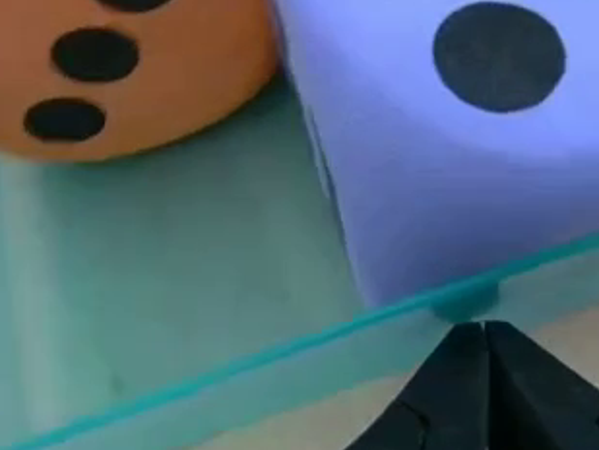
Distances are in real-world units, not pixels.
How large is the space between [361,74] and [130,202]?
0.324 feet

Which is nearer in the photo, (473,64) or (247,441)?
(473,64)

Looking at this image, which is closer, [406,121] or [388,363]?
[406,121]

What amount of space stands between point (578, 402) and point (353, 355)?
0.073 meters

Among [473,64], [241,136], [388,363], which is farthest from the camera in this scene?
[241,136]

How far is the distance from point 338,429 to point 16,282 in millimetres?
91

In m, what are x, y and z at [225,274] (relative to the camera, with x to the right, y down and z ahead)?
(-0.017, 0.012, 0.164)

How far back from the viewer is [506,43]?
3.74 inches

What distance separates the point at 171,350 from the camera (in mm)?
158

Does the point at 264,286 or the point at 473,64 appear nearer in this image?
the point at 473,64

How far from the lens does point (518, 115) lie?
0.091 meters

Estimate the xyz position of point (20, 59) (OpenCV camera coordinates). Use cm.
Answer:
(-5.3, -3.2, 13.7)

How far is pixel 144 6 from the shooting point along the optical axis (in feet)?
0.435

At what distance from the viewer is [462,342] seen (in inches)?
3.64

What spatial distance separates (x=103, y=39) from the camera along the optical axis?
0.451 feet

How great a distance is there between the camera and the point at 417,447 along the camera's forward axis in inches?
2.48

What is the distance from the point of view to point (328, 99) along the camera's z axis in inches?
4.14

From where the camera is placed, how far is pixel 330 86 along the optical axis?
4.10 inches

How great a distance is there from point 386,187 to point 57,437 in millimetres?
98

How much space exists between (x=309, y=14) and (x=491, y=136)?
3.6cm

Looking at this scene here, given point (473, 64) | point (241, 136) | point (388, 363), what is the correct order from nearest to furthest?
point (473, 64)
point (388, 363)
point (241, 136)

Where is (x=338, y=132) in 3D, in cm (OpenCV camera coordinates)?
(0.7, -1.5, 10.6)

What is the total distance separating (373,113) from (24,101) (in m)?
0.084
